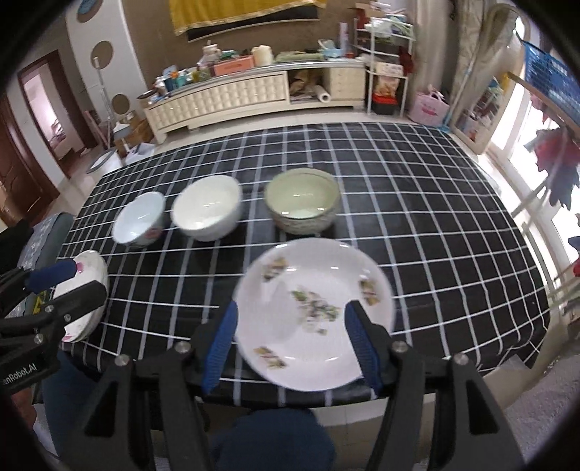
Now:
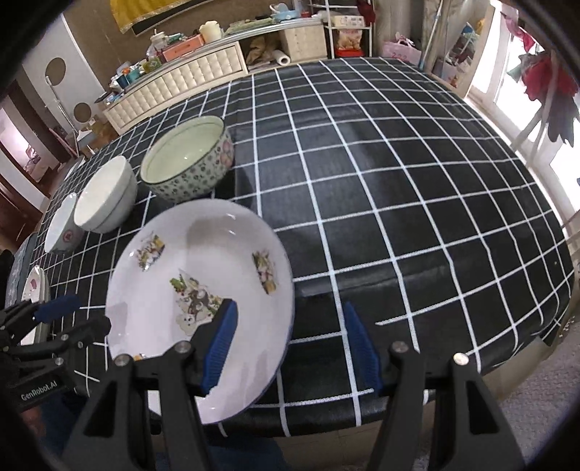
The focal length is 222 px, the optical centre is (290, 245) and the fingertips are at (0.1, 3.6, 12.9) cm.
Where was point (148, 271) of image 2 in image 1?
[268, 283]
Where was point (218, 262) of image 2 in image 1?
[332, 282]
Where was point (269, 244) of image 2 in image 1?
[377, 275]
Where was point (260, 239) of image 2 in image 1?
[369, 271]
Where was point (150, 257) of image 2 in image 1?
[273, 272]
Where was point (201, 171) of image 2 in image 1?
[328, 218]
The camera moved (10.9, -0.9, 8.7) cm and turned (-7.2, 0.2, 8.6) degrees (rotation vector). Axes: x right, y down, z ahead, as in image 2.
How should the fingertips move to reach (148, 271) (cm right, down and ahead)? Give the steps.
In image 1: (268, 283)
Lens distortion: too large to triangulate
Depth by eye ~ 17.4 cm
Right of the camera ~ -13.2 cm
Down from the camera ~ 2.4 cm
From the fingertips = (right, down, depth) - fingertips = (-13.2, 2.4, 17.4) - (0.1, 3.6, 12.9) = (-13.3, -1.2, 4.5) cm
Would the fingertips close on that exact spot? no
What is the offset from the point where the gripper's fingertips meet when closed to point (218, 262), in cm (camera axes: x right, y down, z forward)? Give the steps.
In image 1: (332, 282)
Lens distortion: small
Without the rotation = (332, 282) rotated by (7.2, -0.2, -8.6) degrees = (334, 247)
Shift in x = 334 - 218 = 116 px
Pixels from centre = 334 - 290 = 44 px
Depth = (focal length * move right - pixels from centre * move ahead) / shift = (222 * 10.9 - 44 * 8.7) / 116 = (2419.8 - 382.8) / 116 = 2037 / 116 = 17.6 cm
Right of the camera ~ -5.9 cm
Down from the camera ~ 1.4 cm
From the fingertips = (right, down, depth) - fingertips = (-5.9, 1.4, 17.6) - (0.1, 3.6, 12.9) = (-6.0, -2.2, 4.7) cm
Would the fingertips close on that exact spot? no
